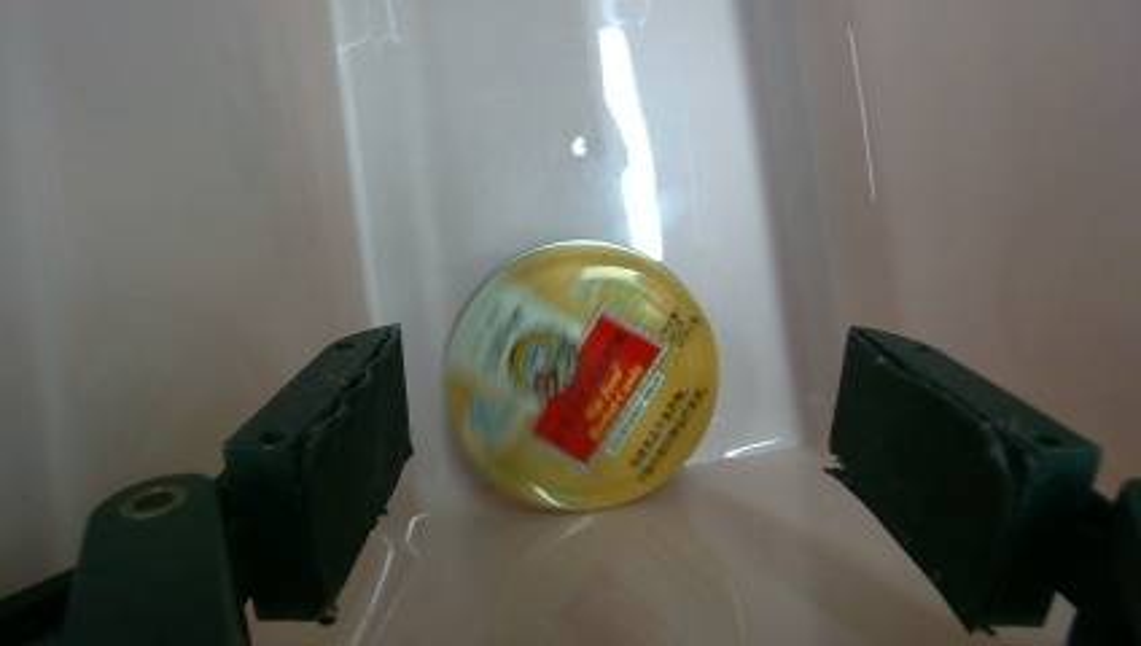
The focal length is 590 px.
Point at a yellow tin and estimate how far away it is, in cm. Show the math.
Location: (579, 364)
Endpoints: (448, 376), (717, 376)
Size in pixels = 717 − 448 = 269 px
Physical size ≈ 7.9 cm
Depth = focal length × physical size / size in pixels = 590 × 7.9 / 269 = 17.3 cm
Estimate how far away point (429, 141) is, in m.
0.18
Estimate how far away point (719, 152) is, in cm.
18.1
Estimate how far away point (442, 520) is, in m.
0.18
